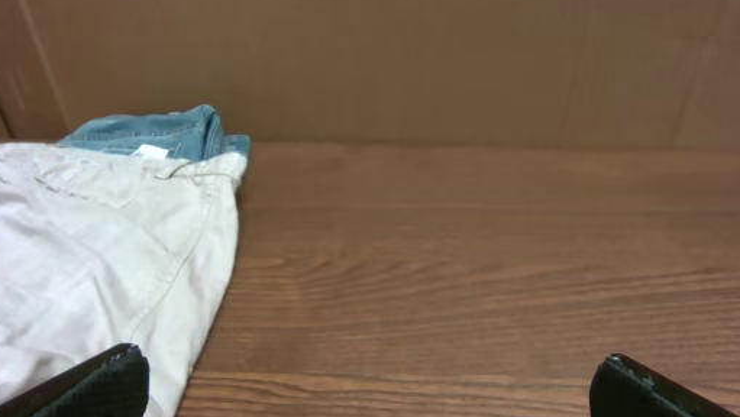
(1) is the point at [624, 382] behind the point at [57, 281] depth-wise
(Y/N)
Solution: N.
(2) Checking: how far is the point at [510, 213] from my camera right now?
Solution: 18.7 inches.
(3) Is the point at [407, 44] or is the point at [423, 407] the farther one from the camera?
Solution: The point at [407, 44].
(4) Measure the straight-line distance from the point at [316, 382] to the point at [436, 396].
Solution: 3.0 inches.
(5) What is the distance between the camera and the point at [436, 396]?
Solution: 11.5 inches.
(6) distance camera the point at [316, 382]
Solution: 11.8 inches.
